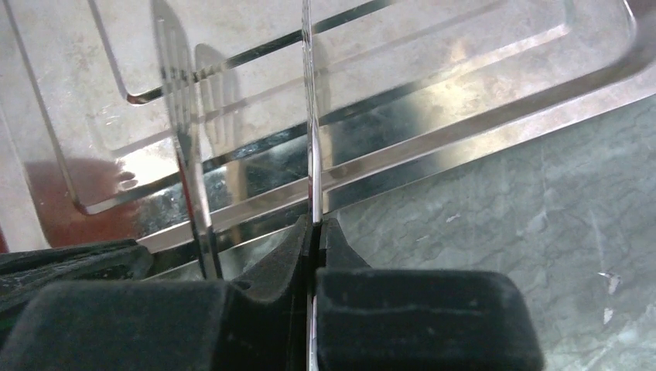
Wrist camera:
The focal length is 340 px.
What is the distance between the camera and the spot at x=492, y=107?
~15.9 cm

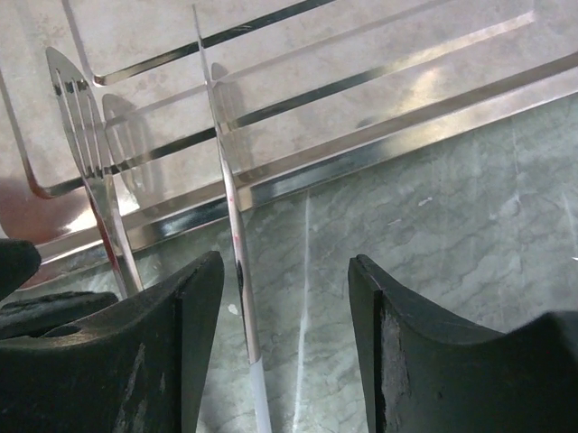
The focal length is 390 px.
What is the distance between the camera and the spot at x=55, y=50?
~19.9 cm

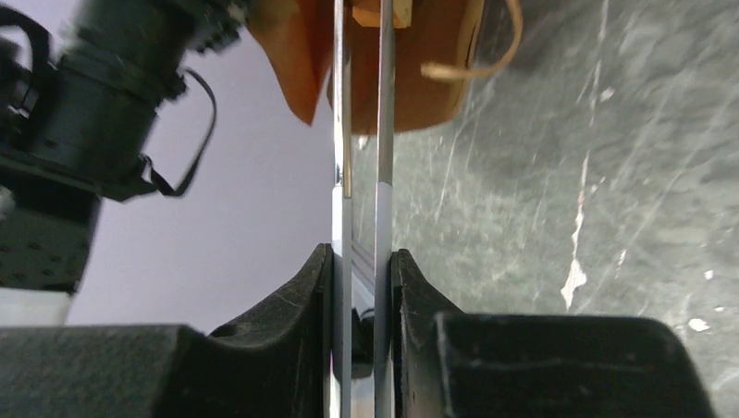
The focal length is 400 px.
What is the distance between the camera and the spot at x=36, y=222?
~22.8 cm

